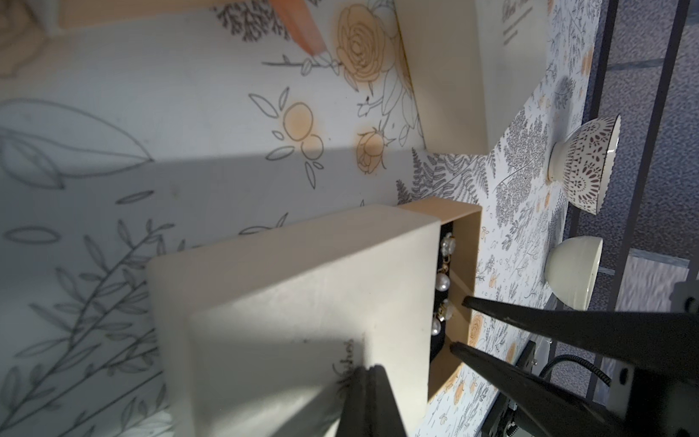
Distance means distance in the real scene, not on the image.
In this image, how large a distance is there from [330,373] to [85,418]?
63 millimetres

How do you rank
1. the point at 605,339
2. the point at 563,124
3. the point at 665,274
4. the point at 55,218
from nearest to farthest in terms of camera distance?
the point at 55,218 → the point at 605,339 → the point at 563,124 → the point at 665,274

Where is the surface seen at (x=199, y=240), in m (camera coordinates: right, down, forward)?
(-0.044, 0.006, 0.088)

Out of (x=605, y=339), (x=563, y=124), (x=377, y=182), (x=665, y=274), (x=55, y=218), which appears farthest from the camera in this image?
(x=665, y=274)

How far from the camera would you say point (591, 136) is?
1.029 feet

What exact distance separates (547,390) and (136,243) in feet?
0.483

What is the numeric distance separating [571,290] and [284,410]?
521 mm

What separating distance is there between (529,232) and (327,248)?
364 mm

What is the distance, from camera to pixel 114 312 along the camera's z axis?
7.7 centimetres

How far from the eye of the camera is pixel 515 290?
360mm

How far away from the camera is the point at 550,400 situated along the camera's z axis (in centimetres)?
10.7

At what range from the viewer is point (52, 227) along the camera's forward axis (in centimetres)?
6.7

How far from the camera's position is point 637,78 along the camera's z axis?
1.502 feet

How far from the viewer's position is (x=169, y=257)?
81 mm

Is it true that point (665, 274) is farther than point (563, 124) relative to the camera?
Yes

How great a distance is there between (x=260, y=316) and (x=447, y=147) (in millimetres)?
124

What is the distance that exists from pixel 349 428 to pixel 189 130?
83 mm

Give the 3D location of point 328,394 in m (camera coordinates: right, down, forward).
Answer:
(-0.006, 0.048, 0.085)

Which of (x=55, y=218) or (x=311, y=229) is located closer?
(x=55, y=218)

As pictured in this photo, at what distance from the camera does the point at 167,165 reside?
79mm

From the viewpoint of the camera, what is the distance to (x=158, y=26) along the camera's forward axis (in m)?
0.072

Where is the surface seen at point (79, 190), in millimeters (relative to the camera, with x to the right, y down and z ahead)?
(-61, -6, 68)
